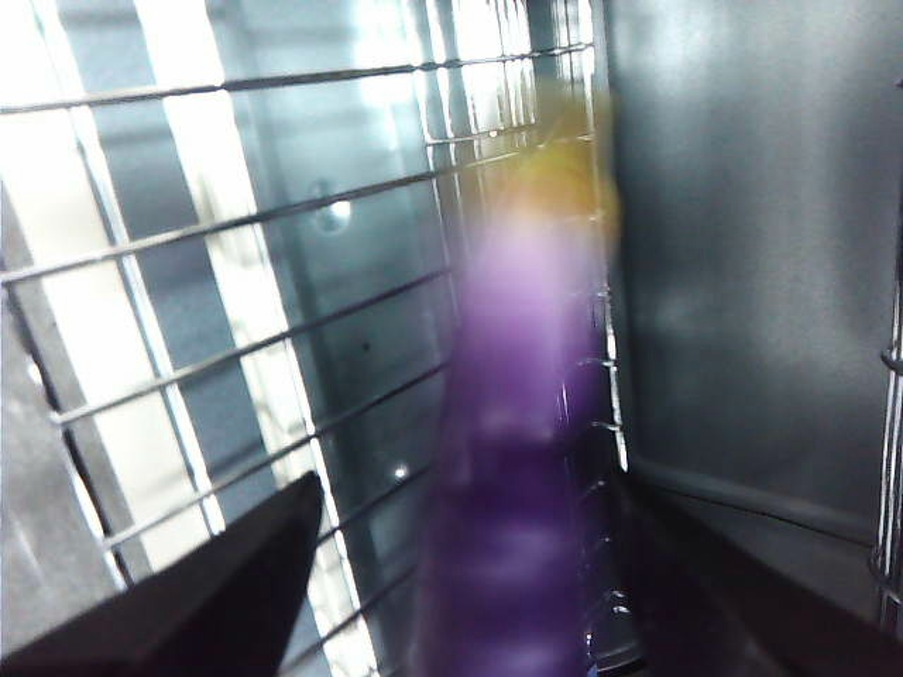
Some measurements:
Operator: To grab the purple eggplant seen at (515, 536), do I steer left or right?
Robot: right
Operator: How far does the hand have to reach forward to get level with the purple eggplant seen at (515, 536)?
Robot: 1.9 cm
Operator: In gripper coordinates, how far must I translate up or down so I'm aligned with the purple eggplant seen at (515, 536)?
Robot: 2.7 cm down
